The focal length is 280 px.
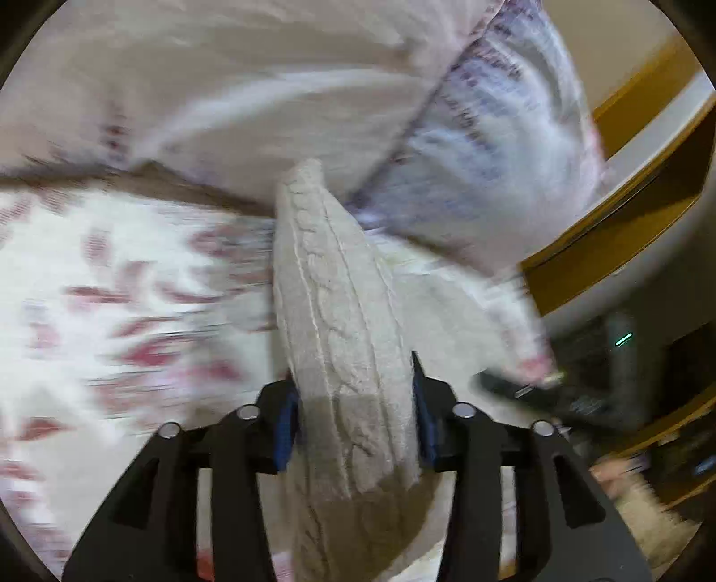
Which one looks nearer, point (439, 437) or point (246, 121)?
point (439, 437)

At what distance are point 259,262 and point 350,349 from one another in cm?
9.5

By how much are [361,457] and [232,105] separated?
0.188m

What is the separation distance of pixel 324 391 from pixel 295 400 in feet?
0.036

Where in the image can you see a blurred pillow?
(492, 147)

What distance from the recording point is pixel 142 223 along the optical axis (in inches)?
5.21

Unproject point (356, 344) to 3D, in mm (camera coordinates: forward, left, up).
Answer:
(97, 0, -18)

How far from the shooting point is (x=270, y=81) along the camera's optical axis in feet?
0.396

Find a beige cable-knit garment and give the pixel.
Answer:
(340, 313)

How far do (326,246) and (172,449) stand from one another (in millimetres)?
97

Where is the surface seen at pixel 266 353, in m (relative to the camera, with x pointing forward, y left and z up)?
(0.136, 0.047, -0.031)

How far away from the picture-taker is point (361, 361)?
9.4 centimetres

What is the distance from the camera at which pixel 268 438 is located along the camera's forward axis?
0.226 feet

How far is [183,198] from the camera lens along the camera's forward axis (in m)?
0.156

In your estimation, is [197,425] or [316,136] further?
[316,136]

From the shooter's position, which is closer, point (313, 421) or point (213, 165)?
point (313, 421)

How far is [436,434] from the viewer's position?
7.1cm

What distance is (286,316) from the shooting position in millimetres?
108

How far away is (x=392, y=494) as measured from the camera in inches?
3.00
